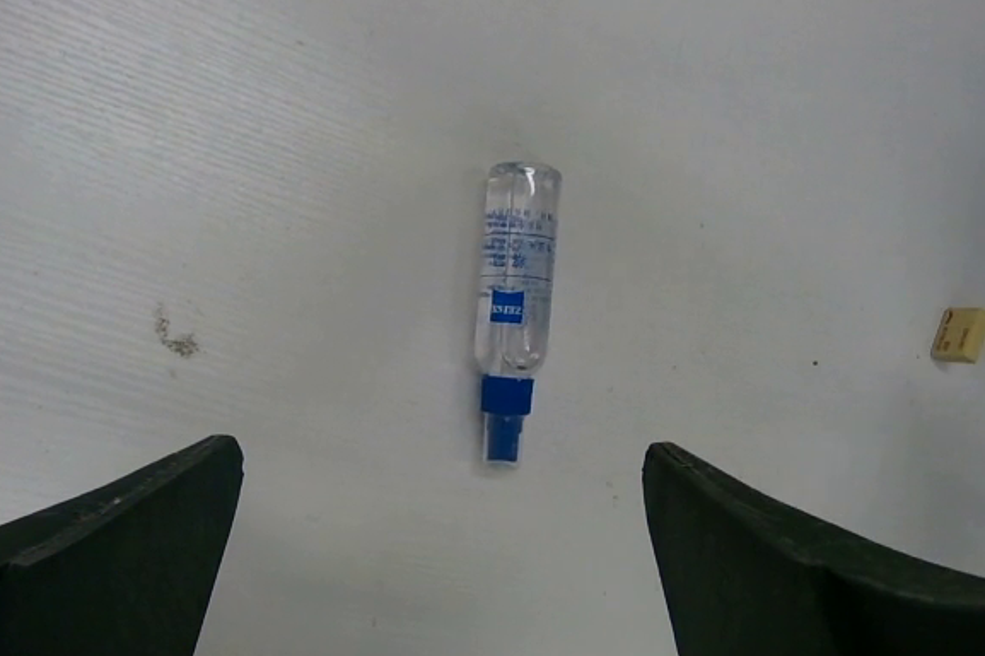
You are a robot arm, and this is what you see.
You're trying to reach the beige eraser. Move left or right?
right
How far forward is the beige eraser, measured from the fingertips along where the gripper points (cm)?
19.6cm
